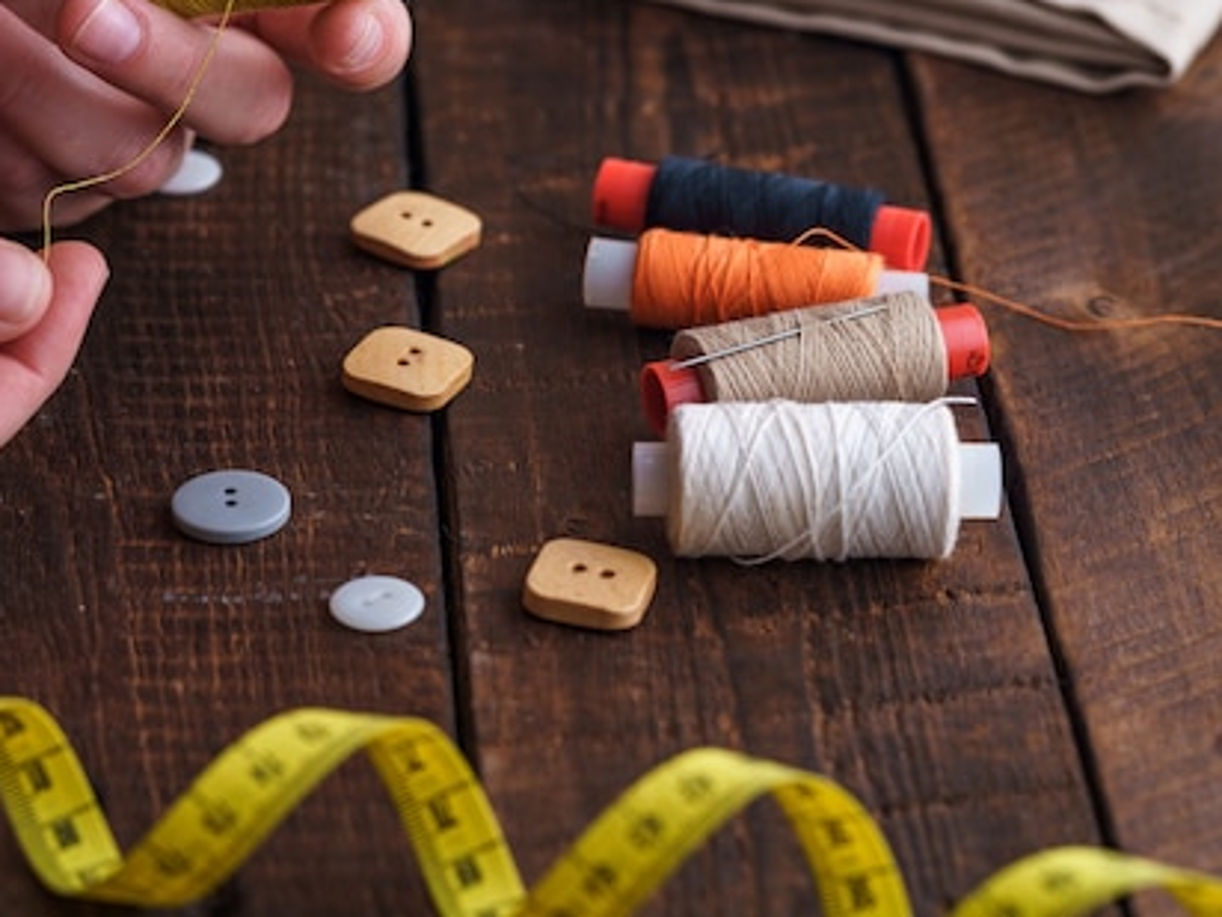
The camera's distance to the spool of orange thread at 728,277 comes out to 72.6 centimeters.
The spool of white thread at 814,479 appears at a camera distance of 66.0 centimeters.
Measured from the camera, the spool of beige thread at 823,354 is 69.5 centimeters away.
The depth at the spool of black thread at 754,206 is 74.9 centimeters.
